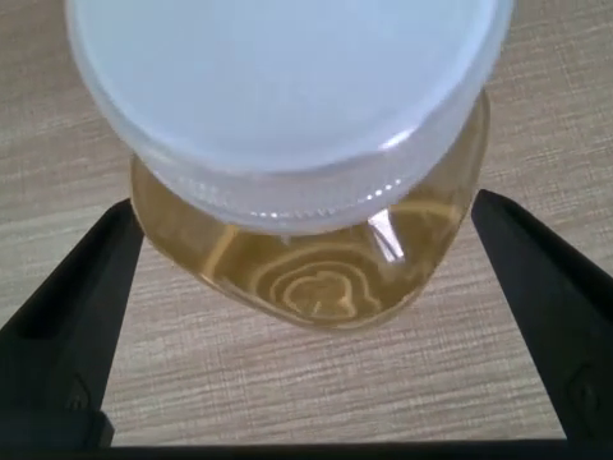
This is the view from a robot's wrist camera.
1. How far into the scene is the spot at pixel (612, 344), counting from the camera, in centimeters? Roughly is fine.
Around 8 centimeters.
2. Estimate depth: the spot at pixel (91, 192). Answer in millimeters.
Around 221 millimeters.
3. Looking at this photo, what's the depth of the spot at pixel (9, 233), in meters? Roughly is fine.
Around 0.22 meters.
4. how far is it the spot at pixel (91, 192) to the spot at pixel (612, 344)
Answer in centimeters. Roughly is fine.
Around 23 centimeters.
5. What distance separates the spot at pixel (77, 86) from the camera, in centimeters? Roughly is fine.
Around 23 centimeters.
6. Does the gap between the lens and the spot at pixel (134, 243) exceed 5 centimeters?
Yep.
